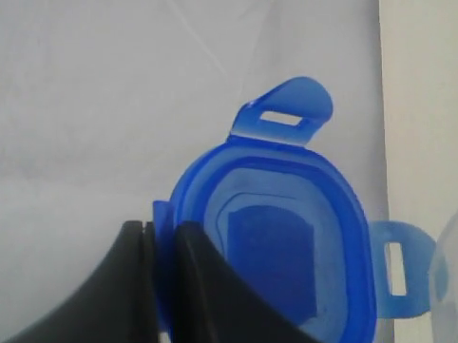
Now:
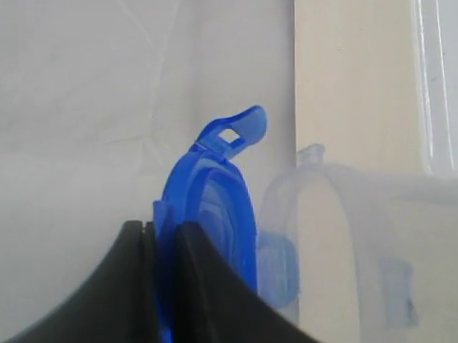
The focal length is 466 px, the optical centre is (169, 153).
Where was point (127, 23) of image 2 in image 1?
[202, 59]
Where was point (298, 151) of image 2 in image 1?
[389, 196]
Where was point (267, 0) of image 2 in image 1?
[349, 36]
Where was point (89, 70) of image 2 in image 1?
[163, 106]
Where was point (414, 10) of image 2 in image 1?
out of view
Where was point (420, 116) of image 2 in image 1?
out of view
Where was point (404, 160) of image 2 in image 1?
out of view
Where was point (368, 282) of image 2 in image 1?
out of view
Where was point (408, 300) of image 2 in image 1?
out of view
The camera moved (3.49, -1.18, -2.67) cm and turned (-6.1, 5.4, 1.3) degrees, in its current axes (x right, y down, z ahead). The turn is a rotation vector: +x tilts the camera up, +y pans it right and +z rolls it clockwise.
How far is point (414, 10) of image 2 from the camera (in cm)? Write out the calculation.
In image 1: out of view, so can't triangulate
Estimated depth ≈ 34.8 cm
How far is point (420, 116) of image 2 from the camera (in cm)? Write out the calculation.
In image 1: out of view, so can't triangulate
Estimated depth ≈ 34.3 cm
